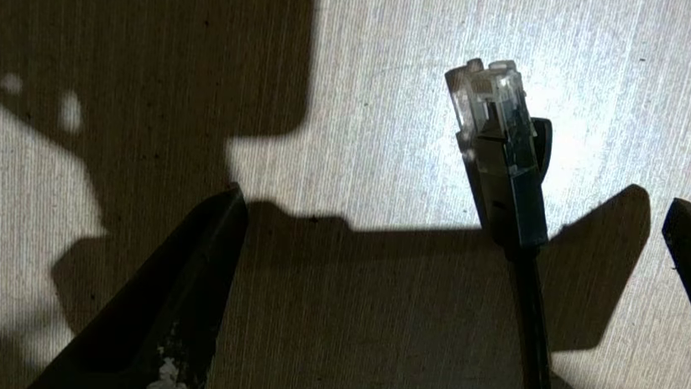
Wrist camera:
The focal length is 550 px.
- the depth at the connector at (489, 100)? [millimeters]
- Its depth is about 112mm.
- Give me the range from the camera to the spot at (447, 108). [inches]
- Approximately 4.8in.
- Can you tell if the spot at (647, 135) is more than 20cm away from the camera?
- Nope
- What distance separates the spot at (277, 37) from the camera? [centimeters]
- 12.1cm, roughly.
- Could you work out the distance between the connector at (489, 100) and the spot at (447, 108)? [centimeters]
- Looks like 1.3cm.
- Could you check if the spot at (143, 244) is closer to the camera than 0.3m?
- Yep
